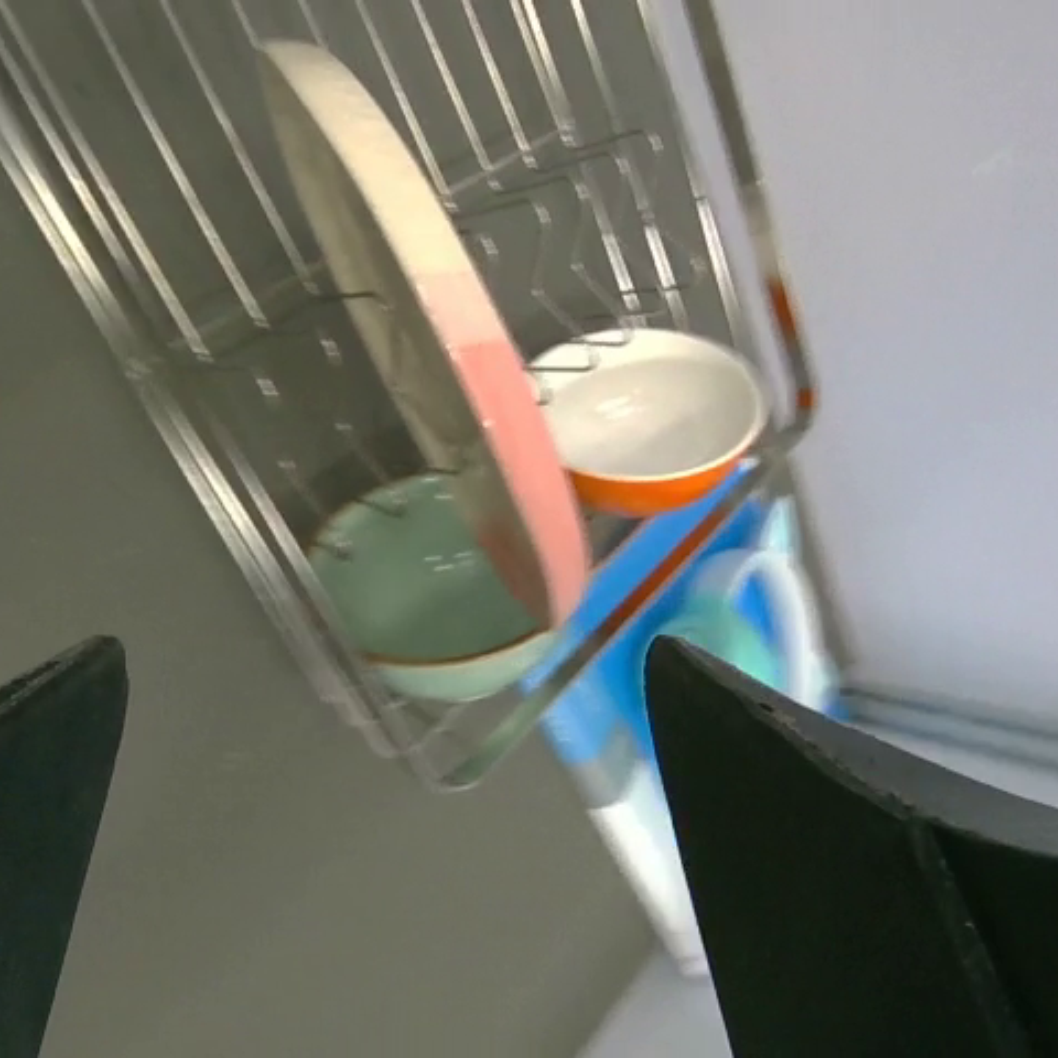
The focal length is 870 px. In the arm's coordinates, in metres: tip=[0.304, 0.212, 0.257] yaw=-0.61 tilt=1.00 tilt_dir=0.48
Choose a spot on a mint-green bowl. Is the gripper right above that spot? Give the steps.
Mint-green bowl: at (424, 607)
Where the gripper would land: (37, 570)
Offset right in the image ≈ 0.132 m
Offset up in the image ≈ -0.015 m
Image right, in the arm's axes = (cos(yaw), sin(yaw)) = (cos(-0.61), sin(-0.61)) = (0.820, -0.573)
Image up, in the arm's axes = (-sin(yaw), cos(yaw)) = (0.573, 0.820)
Move = offset right × image right + offset up × image up = 0.132 × (0.820, -0.573) + (-0.015) × (0.573, 0.820) = (0.100, -0.088) m
Target = tip + move = (0.304, 0.212) + (0.100, -0.088) = (0.404, 0.124) m
Distance to move = √(0.100² + (-0.088)²) = 0.133 m
Lined up (within 0.02 m)? 0.133 ≥ 0.02, so no
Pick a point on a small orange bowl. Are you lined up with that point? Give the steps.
Small orange bowl: at (655, 413)
Where the gripper would land: (37, 570)
Offset right in the image ≈ 0.246 m
Offset up in the image ≈ 0.070 m
Image right, in the arm's axes = (cos(yaw), sin(yaw)) = (cos(-0.61), sin(-0.61)) = (0.820, -0.573)
Image up, in the arm's axes = (-sin(yaw), cos(yaw)) = (0.573, 0.820)
Move = offset right × image right + offset up × image up = 0.246 × (0.820, -0.573) + 0.070 × (0.573, 0.820) = (0.242, -0.084) m
Target = tip + move = (0.304, 0.212) + (0.242, -0.084) = (0.546, 0.128) m
Distance to move = √(0.242² + (-0.084)²) = 0.256 m
Lined up (within 0.02 m)? 0.256 ≥ 0.02, so no
